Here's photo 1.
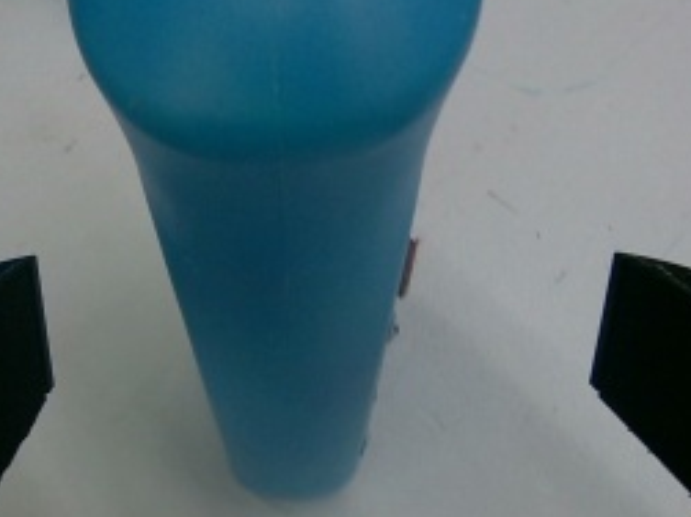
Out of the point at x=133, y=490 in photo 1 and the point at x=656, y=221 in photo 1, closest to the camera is the point at x=133, y=490 in photo 1.
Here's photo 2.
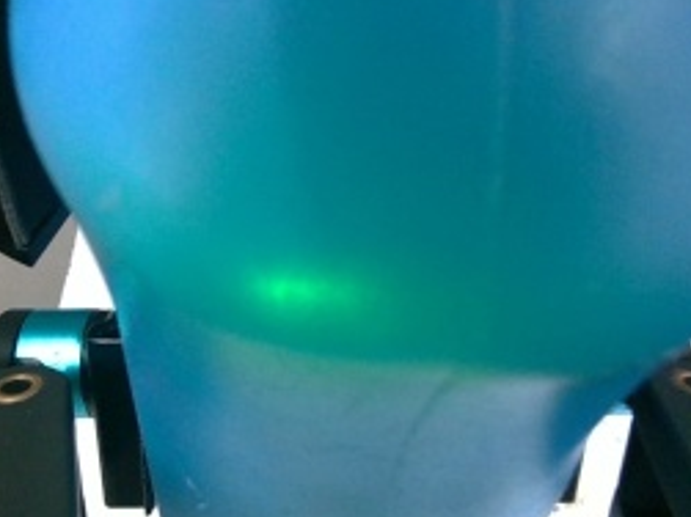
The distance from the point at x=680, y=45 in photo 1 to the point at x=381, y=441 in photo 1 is 26.4 cm.
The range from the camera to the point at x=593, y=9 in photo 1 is 34.4 cm.
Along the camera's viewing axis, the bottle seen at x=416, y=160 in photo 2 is 4.6 cm out.
